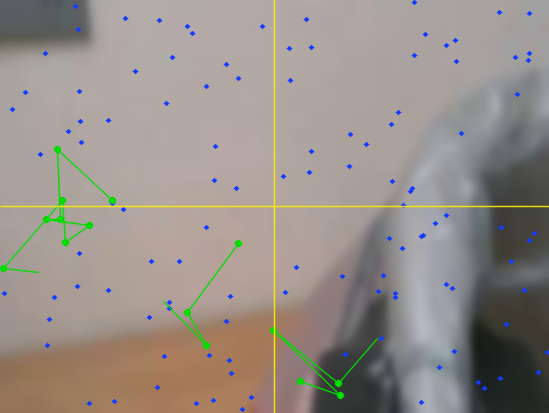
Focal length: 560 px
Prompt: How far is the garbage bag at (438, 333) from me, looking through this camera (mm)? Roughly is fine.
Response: It's roughly 114 mm from the lens.

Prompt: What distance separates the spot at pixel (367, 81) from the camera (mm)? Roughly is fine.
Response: Looks like 680 mm.

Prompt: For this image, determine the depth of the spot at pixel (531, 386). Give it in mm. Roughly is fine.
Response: 107 mm from the camera.

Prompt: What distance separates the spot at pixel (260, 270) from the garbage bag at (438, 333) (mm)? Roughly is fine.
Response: roughly 564 mm

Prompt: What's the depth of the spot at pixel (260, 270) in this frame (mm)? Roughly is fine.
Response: Somewhere near 675 mm.

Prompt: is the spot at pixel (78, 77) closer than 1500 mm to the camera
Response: Yes.

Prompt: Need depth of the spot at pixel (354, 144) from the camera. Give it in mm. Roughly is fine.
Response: Depth: 683 mm.

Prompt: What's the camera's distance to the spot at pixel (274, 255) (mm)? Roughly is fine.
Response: Estimated at 676 mm.

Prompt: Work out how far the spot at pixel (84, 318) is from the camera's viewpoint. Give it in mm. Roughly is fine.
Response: Approximately 644 mm.

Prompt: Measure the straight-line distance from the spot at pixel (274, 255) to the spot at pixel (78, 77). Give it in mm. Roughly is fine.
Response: Estimated: 247 mm.

